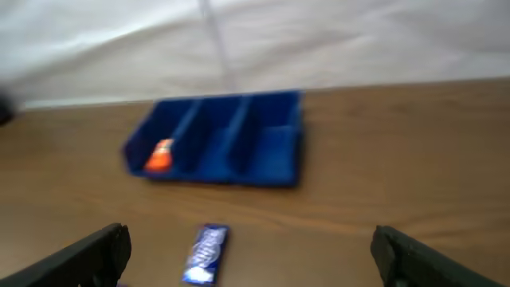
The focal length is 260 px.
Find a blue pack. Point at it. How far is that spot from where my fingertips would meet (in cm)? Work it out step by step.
Where the fingertips would meet: at (254, 226), depth ≈ 9.9 cm
Blue pack: at (204, 259), depth ≈ 32.8 cm
Ahead = object depth - fingertip depth = 32.8 - 9.9 = 22.9 cm
Right of the fingertips ≈ -6.2 cm
Down from the fingertips ≈ 11.3 cm
Total distance = √(ahead² + right² + down²) = √(22.9² + (-6.2)² + 11.3²) = 26.3 cm
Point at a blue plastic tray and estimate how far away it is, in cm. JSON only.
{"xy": [234, 132], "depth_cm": 39.7}
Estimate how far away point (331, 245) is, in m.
0.32
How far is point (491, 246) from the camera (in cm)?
28.5
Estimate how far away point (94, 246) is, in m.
0.08
